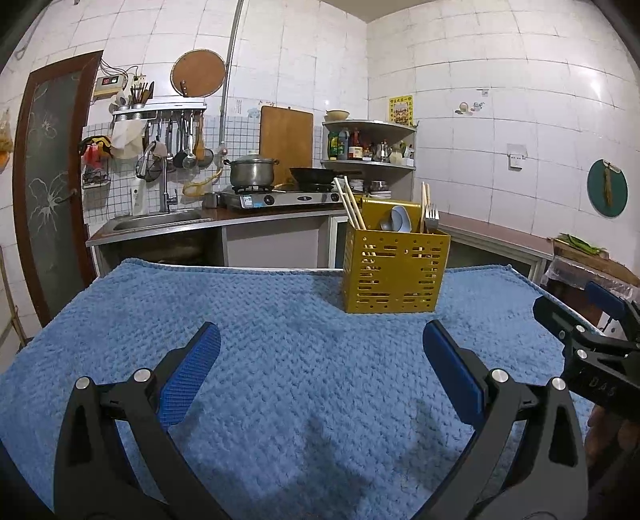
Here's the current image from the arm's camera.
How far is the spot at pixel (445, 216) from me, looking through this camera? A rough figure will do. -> The spot at pixel (445, 216) appears at a camera distance of 143 centimeters.
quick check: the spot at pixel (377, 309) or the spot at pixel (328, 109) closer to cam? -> Of the spot at pixel (377, 309) and the spot at pixel (328, 109), the lower depth value goes to the spot at pixel (377, 309).
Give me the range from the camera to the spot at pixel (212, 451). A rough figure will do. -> The distance between the camera and the spot at pixel (212, 451) comes out to 14 centimeters.
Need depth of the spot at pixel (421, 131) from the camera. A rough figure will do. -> The z-distance from the camera to the spot at pixel (421, 131) is 166 centimeters.
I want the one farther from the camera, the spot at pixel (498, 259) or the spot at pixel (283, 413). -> Out of the spot at pixel (498, 259) and the spot at pixel (283, 413), the one further from the camera is the spot at pixel (498, 259).
